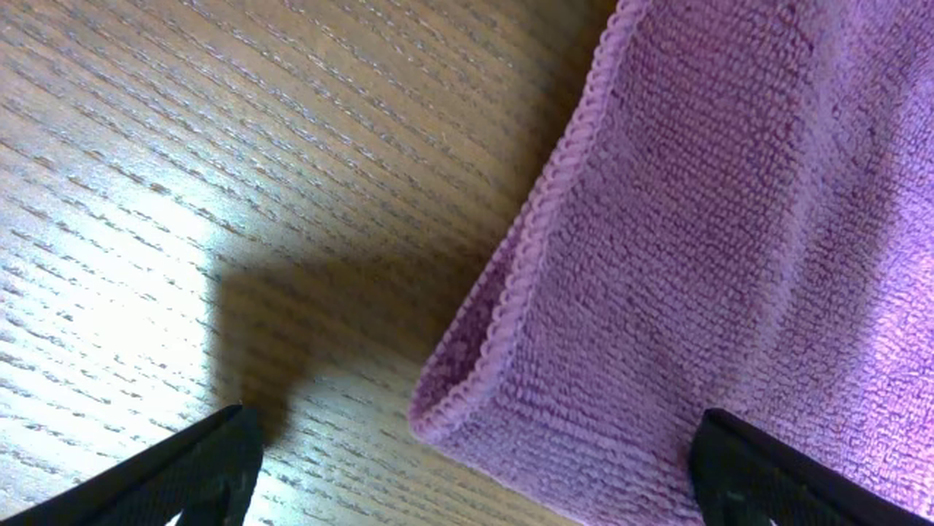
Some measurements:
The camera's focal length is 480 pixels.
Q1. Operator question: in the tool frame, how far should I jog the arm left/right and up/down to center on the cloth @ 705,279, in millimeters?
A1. The alignment correction needed for the cloth @ 705,279 in the gripper frame is 49 mm to the right and 26 mm up.

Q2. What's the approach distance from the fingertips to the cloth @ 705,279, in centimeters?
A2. Along where the gripper points, the separation between its tips and the cloth @ 705,279 is 1.6 cm.

